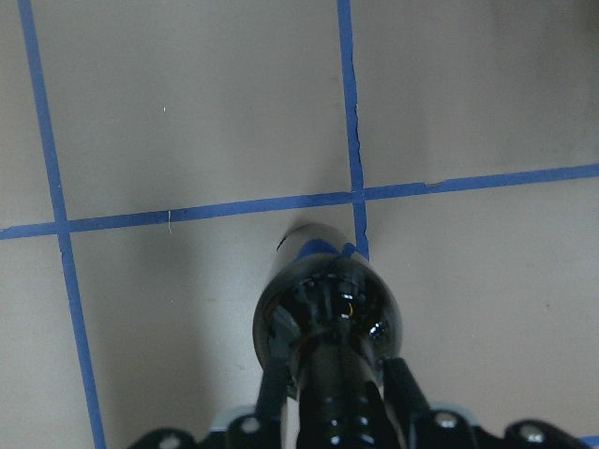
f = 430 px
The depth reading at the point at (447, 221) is 35.3 centimeters.
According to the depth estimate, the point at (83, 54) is 33.3 centimeters from the camera.
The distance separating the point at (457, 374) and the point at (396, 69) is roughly 26.0 centimeters.
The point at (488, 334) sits 36.7 centimeters from the camera.
